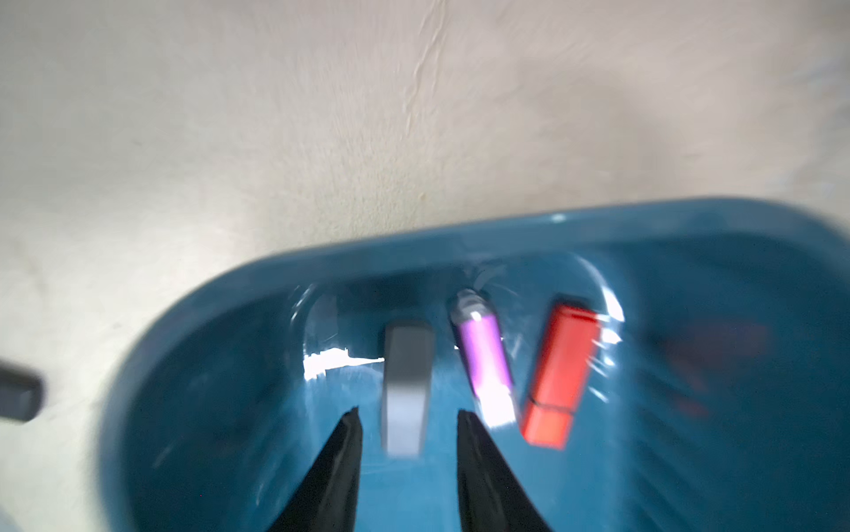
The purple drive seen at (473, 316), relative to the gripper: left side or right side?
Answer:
right
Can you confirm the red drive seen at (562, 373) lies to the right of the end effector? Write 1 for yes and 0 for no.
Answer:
1
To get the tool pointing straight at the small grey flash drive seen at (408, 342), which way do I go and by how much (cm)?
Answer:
0.3 to the left, 1.5 up
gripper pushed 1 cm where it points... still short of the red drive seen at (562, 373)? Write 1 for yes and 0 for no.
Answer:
1
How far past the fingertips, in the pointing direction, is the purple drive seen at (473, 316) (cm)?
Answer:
2.6
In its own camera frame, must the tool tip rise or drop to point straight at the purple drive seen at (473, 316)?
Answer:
up
